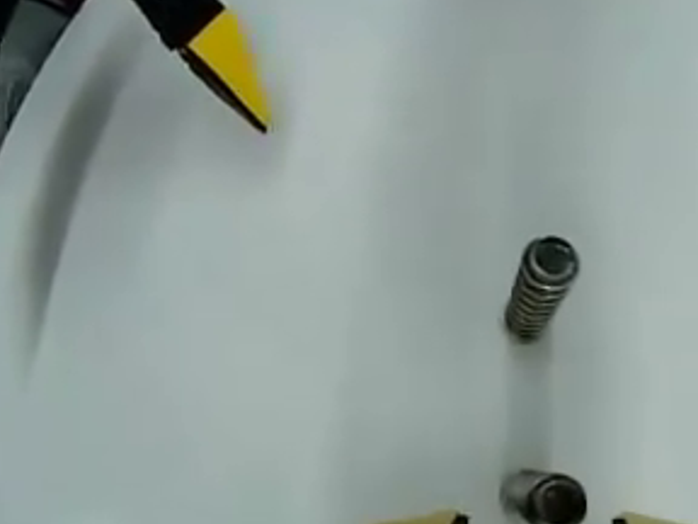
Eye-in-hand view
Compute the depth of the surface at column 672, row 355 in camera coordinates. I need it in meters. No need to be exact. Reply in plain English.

The camera is separated from the surface at column 672, row 355 by 0.16 m.

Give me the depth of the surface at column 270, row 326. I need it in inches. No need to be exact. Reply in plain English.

The surface at column 270, row 326 sits 8 in from the camera.

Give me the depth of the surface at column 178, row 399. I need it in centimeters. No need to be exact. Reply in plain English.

The distance between the lens and the surface at column 178, row 399 is 19 cm.

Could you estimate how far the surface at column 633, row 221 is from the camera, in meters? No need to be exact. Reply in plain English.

The surface at column 633, row 221 has a depth from the camera of 0.18 m.

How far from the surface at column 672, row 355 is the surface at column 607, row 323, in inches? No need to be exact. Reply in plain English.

Straight-line distance, the surface at column 607, row 323 to the surface at column 672, row 355: 1 in.

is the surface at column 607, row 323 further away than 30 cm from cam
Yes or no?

no

